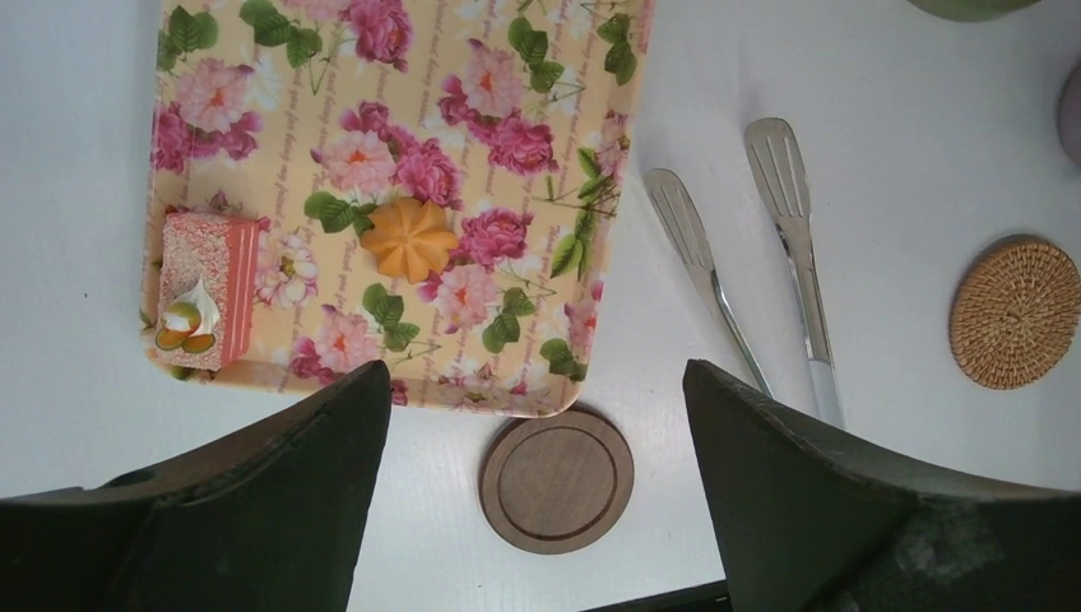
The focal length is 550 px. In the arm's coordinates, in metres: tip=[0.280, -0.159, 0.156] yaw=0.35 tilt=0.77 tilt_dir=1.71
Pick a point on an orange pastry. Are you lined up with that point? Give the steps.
Orange pastry: at (411, 241)
Where the gripper would land if lowered vertically: (486, 305)
Gap right in the image ≈ -0.037 m
Gap up in the image ≈ 0.034 m
Image right, in the arm's axes = (cos(yaw), sin(yaw)) = (cos(0.35), sin(0.35)) = (0.939, 0.343)
Image up, in the arm's axes = (-sin(yaw), cos(yaw)) = (-0.343, 0.939)
Move = gap right * image right + gap up * image up = -0.037 * (0.939, 0.343) + 0.034 * (-0.343, 0.939) = (-0.046, 0.019) m
New position = tip + move = (0.280, -0.159) + (-0.046, 0.019) = (0.234, -0.140) m
Length of the move = sqrt((-0.046)^2 + 0.019^2) = 0.050 m
Lined up (within 0.02 m)? 0.050 >= 0.02, so no
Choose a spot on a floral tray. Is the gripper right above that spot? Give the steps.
Floral tray: at (343, 105)
Where the gripper would land if lowered vertically: (486, 305)
Gap right in the image ≈ -0.066 m
Gap up in the image ≈ 0.099 m
Image right, in the arm's axes = (cos(yaw), sin(yaw)) = (cos(0.35), sin(0.35)) = (0.939, 0.343)
Image up, in the arm's axes = (-sin(yaw), cos(yaw)) = (-0.343, 0.939)
Move = gap right * image right + gap up * image up = -0.066 * (0.939, 0.343) + 0.099 * (-0.343, 0.939) = (-0.096, 0.070) m
New position = tip + move = (0.280, -0.159) + (-0.096, 0.070) = (0.184, -0.089) m
Length of the move = sqrt((-0.096)^2 + 0.070^2) = 0.119 m
Lined up (within 0.02 m)? 0.119 >= 0.02, so no
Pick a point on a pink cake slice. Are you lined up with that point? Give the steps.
Pink cake slice: at (208, 241)
Where the gripper would land if lowered vertically: (486, 305)
Gap right in the image ≈ -0.118 m
Gap up in the image ≈ 0.035 m
Image right, in the arm's axes = (cos(yaw), sin(yaw)) = (cos(0.35), sin(0.35)) = (0.939, 0.343)
Image up, in the arm's axes = (-sin(yaw), cos(yaw)) = (-0.343, 0.939)
Move = gap right * image right + gap up * image up = -0.118 * (0.939, 0.343) + 0.035 * (-0.343, 0.939) = (-0.123, -0.008) m
New position = tip + move = (0.280, -0.159) + (-0.123, -0.008) = (0.157, -0.167) m
Length of the move = sqrt((-0.123)^2 + (-0.008)^2) = 0.123 m
Lined up (within 0.02 m)? 0.123 >= 0.02, so no
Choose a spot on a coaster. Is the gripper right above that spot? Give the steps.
Coaster: at (1015, 313)
Where the gripper would land if lowered vertically: (486, 305)
Gap right in the image ≈ 0.343 m
Gap up in the image ≈ -0.014 m
Image right, in the arm's axes = (cos(yaw), sin(yaw)) = (cos(0.35), sin(0.35)) = (0.939, 0.343)
Image up, in the arm's axes = (-sin(yaw), cos(yaw)) = (-0.343, 0.939)
Move = gap right * image right + gap up * image up = 0.343 * (0.939, 0.343) + (-0.014) * (-0.343, 0.939) = (0.327, 0.105) m
New position = tip + move = (0.280, -0.159) + (0.327, 0.105) = (0.607, -0.054) m
Length of the move = sqrt(0.327^2 + 0.105^2) = 0.343 m
Lined up (within 0.02 m)? 0.343 >= 0.02, so no
